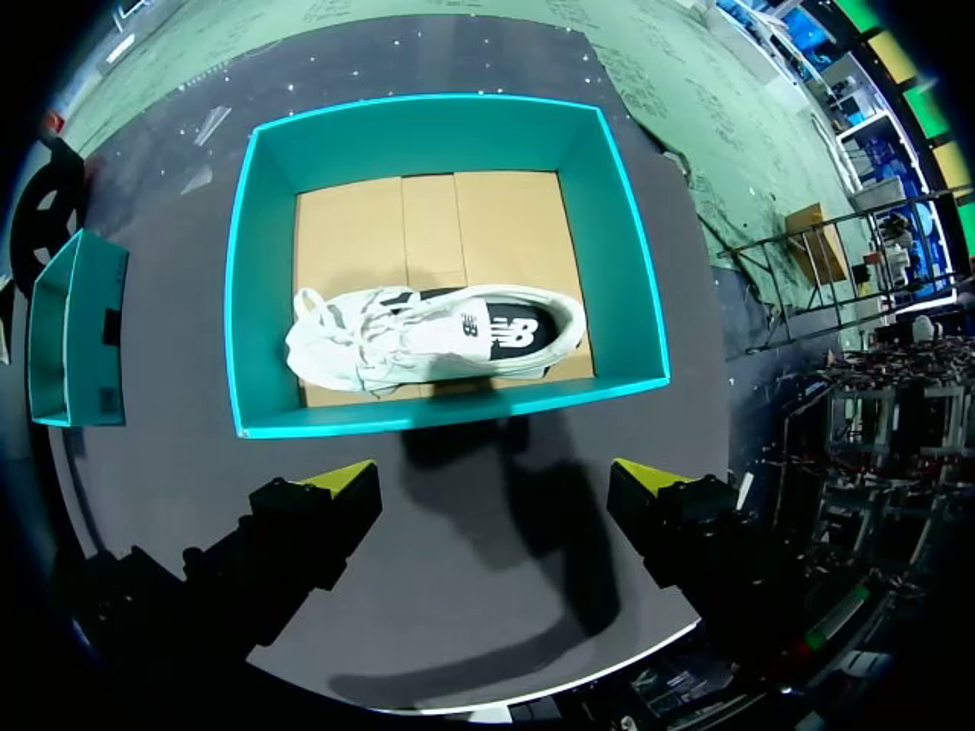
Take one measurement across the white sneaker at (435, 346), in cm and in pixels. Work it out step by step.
Real span ≈ 7.5 cm
Opposite edges: (434, 292), (436, 380)
Apparent span = √((436 - 434)² + (380 - 292)²) = 88 px
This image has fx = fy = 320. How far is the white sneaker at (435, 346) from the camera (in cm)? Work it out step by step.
Depth = focal length × real span / apparent span = 320 × 7.5 / 88 = 27.3 cm
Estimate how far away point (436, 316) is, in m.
0.266
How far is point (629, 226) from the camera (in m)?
0.273
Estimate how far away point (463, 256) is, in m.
0.367
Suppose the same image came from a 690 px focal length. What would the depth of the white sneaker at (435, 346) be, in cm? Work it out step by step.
Depth = focal length × real span / apparent span = 690 × 7.5 / 88 = 58.8 cm
